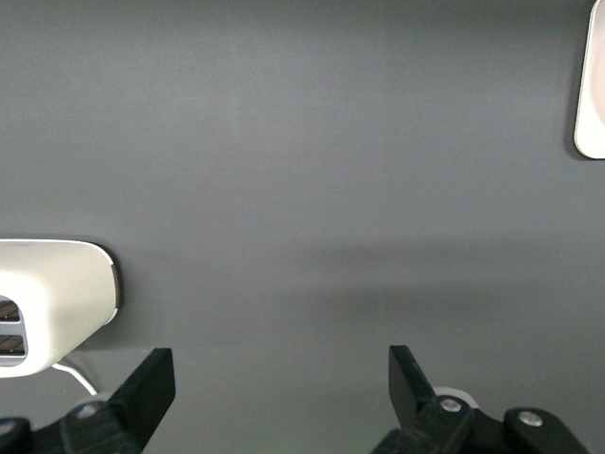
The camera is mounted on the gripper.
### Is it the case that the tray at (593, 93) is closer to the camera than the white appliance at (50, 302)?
no

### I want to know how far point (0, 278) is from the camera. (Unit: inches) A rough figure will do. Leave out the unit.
16

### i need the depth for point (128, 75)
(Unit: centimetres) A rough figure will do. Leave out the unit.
51

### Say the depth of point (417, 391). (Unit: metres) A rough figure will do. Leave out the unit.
0.11

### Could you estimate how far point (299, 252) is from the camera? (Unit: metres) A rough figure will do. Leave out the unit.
0.56

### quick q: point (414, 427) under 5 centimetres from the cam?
no

